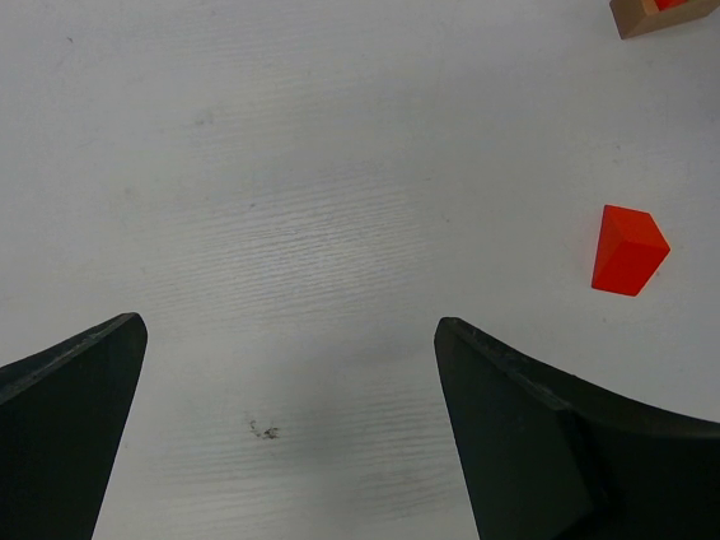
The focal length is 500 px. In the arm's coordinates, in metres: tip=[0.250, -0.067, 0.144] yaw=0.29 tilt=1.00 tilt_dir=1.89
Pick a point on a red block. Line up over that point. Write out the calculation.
Red block: at (634, 248)
Where the gripper would land: (309, 328)
Offset right in the image ~ 0.168 m
Offset up in the image ~ 0.042 m
Image right, in the arm's axes = (cos(yaw), sin(yaw)) = (cos(0.29), sin(0.29)) = (0.958, 0.286)
Image up, in the arm's axes = (-sin(yaw), cos(yaw)) = (-0.286, 0.958)
Move = offset right * image right + offset up * image up = 0.168 * (0.958, 0.286) + 0.042 * (-0.286, 0.958) = (0.149, 0.088) m
Goal = tip + move = (0.250, -0.067) + (0.149, 0.088) = (0.399, 0.021) m
Distance to move = sqrt(0.149**2 + 0.088**2) = 0.173 m
Lined up already (within 0.02 m)? 0.173 >= 0.02, so no
